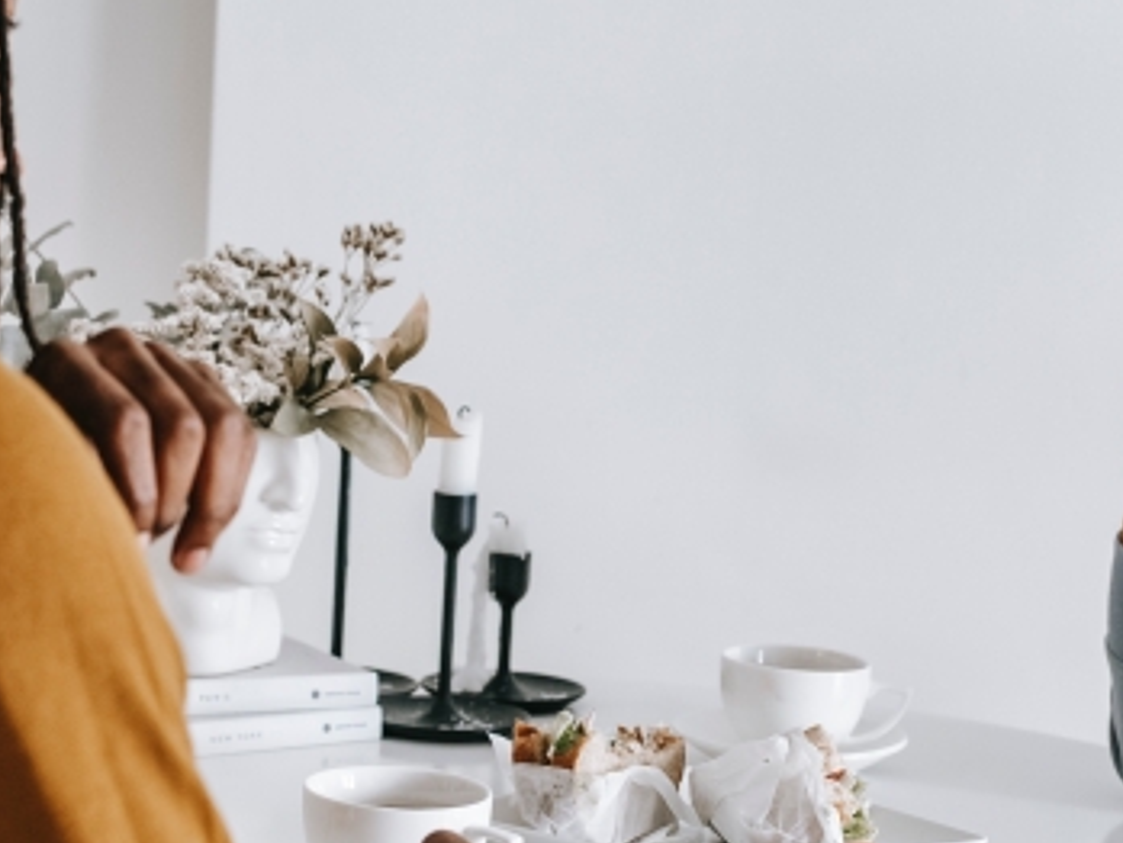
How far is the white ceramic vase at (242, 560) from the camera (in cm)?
139.8
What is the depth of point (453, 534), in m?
1.504
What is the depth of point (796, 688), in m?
1.350
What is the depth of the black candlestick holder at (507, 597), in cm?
168.7
